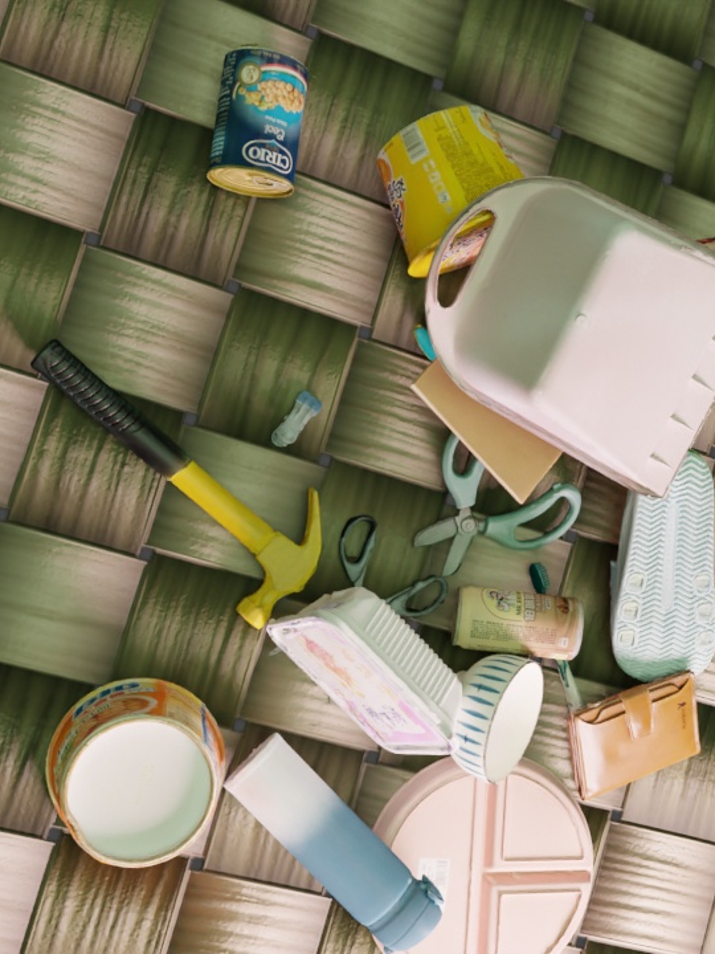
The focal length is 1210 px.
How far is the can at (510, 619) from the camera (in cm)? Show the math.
Opposite edges: (455, 615), (584, 631)
Actual size ≈ 12.0 cm
Size in the image = √((584 - 455)² + (631 - 615)²) = 130 px
Depth = focal length · actual size / size in the image = 1210 · 12.0 / 130 = 111.7 cm
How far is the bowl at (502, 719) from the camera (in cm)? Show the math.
Opposite edges: (506, 654), (488, 781)
Actual size ≈ 11.7 cm
Size in the image = √((506 - 488)² + (781 - 654)²) = 128 px
Depth = focal length · actual size / size in the image = 1210 · 11.7 / 128 = 110.6 cm
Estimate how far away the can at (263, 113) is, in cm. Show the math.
Opposite edges: (268, 49), (249, 196)
Actual size ≈ 13.0 cm
Size in the image = √((268 - 249)² + (196 - 49)²) = 148 px
Depth = focal length · actual size / size in the image = 1210 · 13.0 / 148 = 106.3 cm
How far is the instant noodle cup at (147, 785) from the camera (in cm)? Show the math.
Opposite edges: (136, 678), (136, 868)
Actual size ≈ 15.8 cm
Size in the image = 868 - 678 = 190 px
Depth = focal length · actual size / size in the image = 1210 · 15.8 / 190 = 100.6 cm
